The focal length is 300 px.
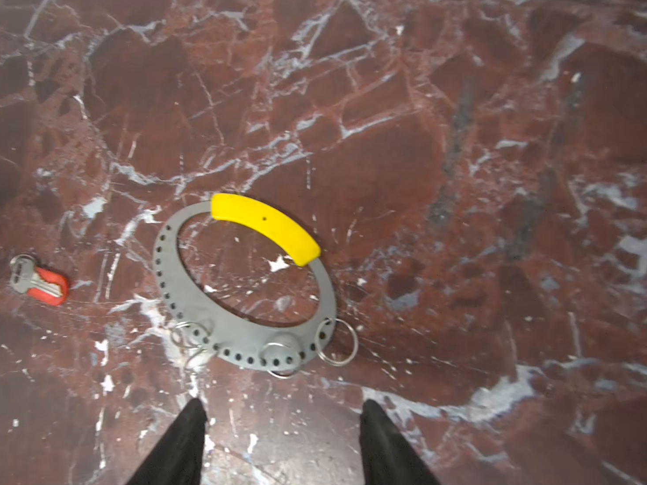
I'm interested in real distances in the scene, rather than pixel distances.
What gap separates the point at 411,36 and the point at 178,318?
0.232 m

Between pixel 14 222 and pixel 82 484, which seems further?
pixel 14 222

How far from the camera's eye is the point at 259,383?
175 mm

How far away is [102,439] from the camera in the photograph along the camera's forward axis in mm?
177

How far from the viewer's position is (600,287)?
170 millimetres

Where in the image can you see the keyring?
(200,333)

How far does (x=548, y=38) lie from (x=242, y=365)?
0.256 metres

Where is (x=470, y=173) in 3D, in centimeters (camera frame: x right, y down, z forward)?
(8.3, -3.7, 18.6)

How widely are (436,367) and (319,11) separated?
0.233 metres

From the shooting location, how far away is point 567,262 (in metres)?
0.173

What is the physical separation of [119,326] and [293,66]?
21.2 centimetres

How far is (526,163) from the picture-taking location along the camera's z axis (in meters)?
0.184

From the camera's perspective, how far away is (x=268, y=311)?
18.2 centimetres

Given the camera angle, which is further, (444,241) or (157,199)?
(157,199)

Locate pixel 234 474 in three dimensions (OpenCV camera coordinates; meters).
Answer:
(-0.052, 0.128, 0.167)

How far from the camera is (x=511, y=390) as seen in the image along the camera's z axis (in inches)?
6.49

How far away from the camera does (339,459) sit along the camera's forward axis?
165 millimetres
